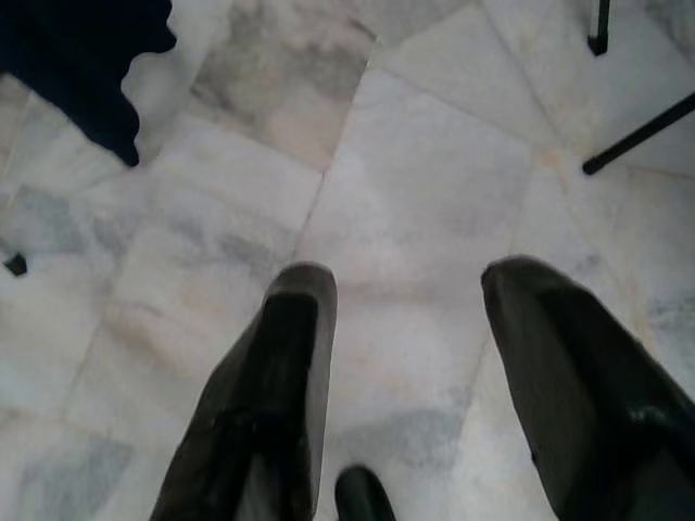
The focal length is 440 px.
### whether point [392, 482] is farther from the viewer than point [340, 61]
No.

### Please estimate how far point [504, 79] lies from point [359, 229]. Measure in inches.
15.1 in.

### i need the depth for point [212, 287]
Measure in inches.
28.8 in.

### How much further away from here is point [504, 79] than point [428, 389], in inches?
5.0 in.

